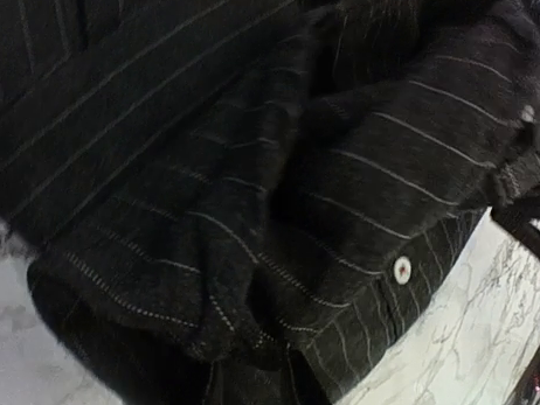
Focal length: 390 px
<question>Which direction and how far sideways to align the fingertips with the white button seen at (x=402, y=266), in millimetres? Roughly is fine.</question>
<answer>right by 67 millimeters</answer>
<question>What up/down adjustment of the end effector, in its own frame, centers it on the cloth seen at (x=221, y=173), in millimetres? Roughly is fine.</question>
<answer>up by 43 millimeters</answer>
<question>Side offset from my fingertips to the cloth seen at (x=221, y=173), in millimetres? Roughly is fine.</question>
<answer>left by 8 millimeters</answer>
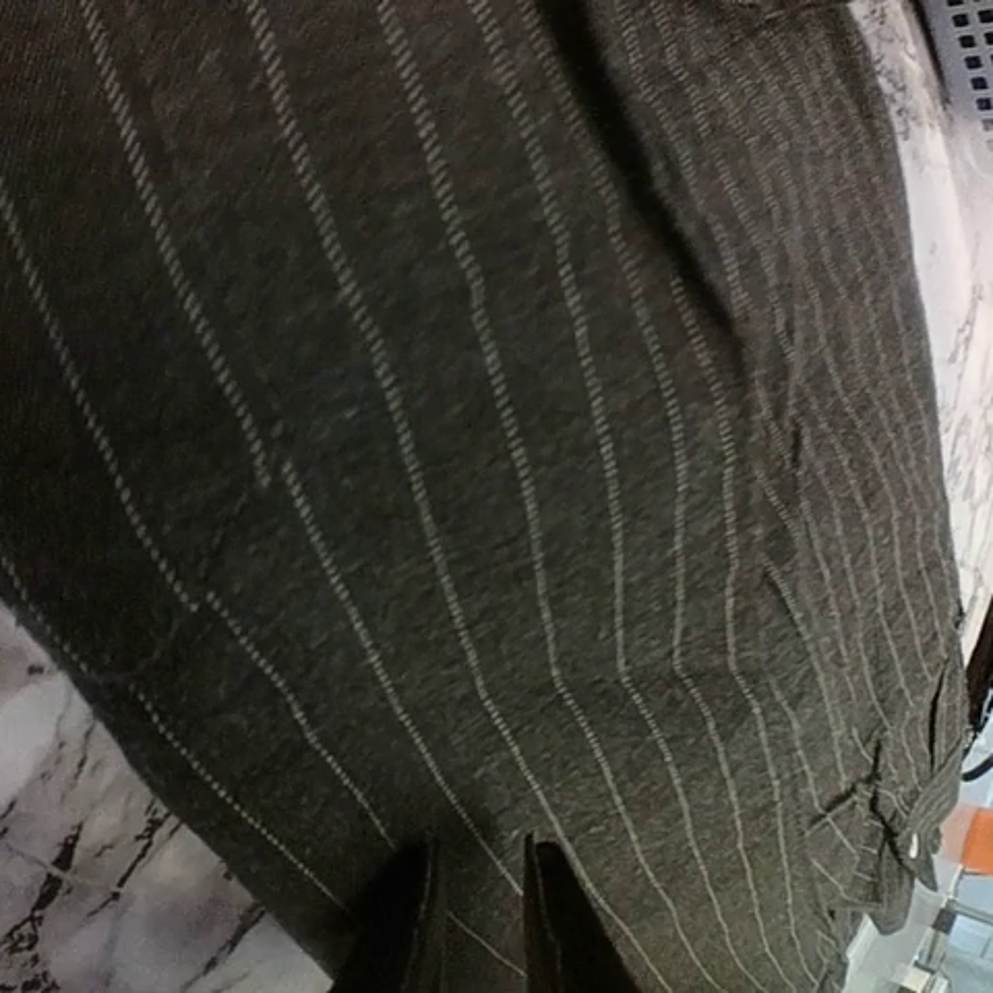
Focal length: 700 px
<question>Which direction and how far sideways to align the fingertips with the pinstriped cloth seen at (x=416, y=387), in millimetres? Roughly is fine.</question>
<answer>left by 8 millimeters</answer>
<question>What up/down adjustment of the end effector, in its own frame, centers it on the pinstriped cloth seen at (x=416, y=387), in millimetres? Roughly is fine.</question>
<answer>up by 66 millimeters</answer>
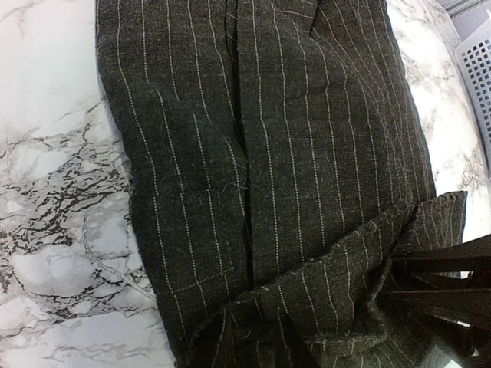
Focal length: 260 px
<question>Which direction and how far sideways to align the fingertips with the striped cloth seen at (x=265, y=114), in millimetres? Roughly is fine.</question>
<answer>right by 5 millimeters</answer>
<question>What up/down adjustment of the end effector, in its own frame, centers it on the striped cloth seen at (x=265, y=114), in millimetres? Roughly is fine.</question>
<answer>up by 70 millimeters</answer>
